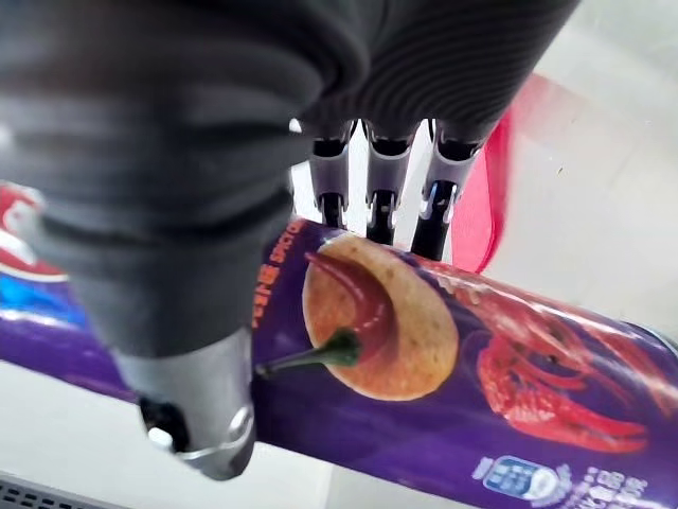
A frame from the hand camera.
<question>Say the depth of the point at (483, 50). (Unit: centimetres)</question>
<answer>approx. 6.2 centimetres</answer>
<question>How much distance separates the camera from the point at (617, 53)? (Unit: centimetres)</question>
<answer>approx. 15.5 centimetres</answer>
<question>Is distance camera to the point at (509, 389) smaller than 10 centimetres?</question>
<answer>yes</answer>
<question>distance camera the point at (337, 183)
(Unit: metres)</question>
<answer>approx. 0.143 metres</answer>
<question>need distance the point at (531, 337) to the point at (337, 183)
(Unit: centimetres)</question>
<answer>approx. 9.5 centimetres</answer>
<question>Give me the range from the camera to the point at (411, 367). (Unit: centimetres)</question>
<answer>approx. 8.1 centimetres</answer>
